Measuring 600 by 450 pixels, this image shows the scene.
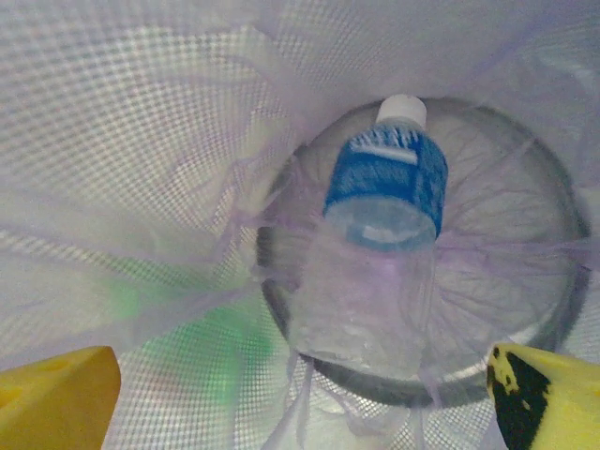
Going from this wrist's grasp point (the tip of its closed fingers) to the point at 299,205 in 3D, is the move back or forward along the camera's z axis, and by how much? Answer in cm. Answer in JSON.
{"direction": "forward", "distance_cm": 18.7}

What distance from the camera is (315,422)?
0.30m

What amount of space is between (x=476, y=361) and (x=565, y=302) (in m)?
0.07

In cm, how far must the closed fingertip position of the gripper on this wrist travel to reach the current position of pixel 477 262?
20.5

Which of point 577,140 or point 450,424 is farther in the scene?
point 450,424

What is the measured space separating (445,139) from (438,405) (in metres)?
0.20

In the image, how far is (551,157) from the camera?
0.770ft

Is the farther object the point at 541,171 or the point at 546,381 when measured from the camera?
the point at 541,171

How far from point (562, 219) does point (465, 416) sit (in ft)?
0.52

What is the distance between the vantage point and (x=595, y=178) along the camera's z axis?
0.755 feet

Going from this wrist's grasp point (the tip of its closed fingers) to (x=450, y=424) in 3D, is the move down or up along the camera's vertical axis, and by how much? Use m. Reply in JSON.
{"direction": "down", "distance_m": 0.114}

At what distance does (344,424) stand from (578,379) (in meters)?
0.26

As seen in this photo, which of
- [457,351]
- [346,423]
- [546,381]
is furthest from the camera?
[346,423]

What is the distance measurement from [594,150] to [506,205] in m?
0.06

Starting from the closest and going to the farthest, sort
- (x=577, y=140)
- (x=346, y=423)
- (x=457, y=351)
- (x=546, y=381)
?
1. (x=546, y=381)
2. (x=577, y=140)
3. (x=457, y=351)
4. (x=346, y=423)

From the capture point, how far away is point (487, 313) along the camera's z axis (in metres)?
0.26

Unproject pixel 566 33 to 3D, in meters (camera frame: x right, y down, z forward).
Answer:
(0.166, -0.118, 0.224)

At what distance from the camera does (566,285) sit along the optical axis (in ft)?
0.79

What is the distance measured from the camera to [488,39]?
0.764ft

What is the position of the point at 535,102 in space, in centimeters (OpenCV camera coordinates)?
(15.3, -7.9, 23.3)

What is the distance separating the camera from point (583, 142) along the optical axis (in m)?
0.23

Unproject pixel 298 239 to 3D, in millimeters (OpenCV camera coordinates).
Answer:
(2, 10, 283)

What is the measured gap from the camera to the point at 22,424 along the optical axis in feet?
0.21

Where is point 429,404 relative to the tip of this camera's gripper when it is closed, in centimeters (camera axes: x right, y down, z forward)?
(10.0, 10.0, 18.5)

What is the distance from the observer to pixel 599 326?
241 millimetres
